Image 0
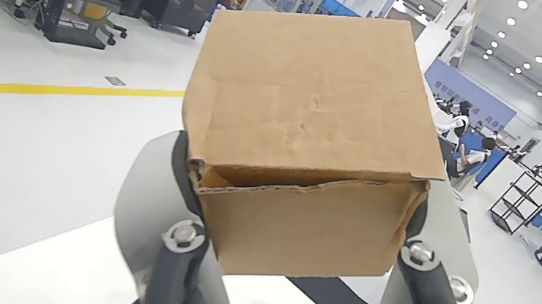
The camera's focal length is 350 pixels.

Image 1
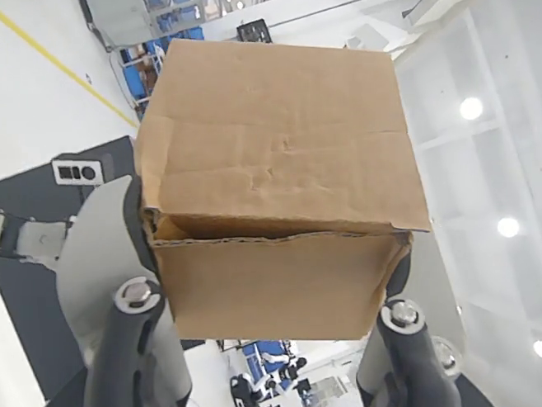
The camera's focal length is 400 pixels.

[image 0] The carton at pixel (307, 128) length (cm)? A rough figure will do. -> 10 cm
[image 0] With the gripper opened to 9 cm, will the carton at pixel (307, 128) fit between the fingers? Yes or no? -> yes
